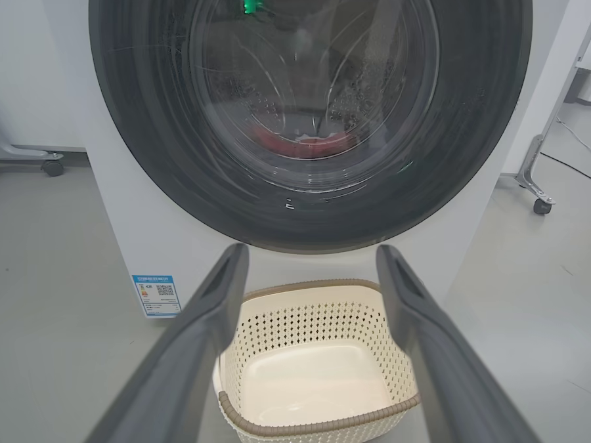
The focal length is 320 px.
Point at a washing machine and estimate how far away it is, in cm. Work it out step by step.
Position in the image: (293, 97)
Opposite edges: (85, 143), (508, 143)
Span in pixels = 508 - 85 = 423 px
Physical span ~ 56.9 cm
Depth = focal length * physical span / span in pixels = 320 * 56.9 / 423 = 43.0 cm
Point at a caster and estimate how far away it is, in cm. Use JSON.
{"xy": [541, 207], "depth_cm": 110.4}
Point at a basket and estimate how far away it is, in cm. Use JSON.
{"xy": [313, 376], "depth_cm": 55.4}
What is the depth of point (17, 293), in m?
0.64
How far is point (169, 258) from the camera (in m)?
0.51
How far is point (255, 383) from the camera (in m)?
0.54
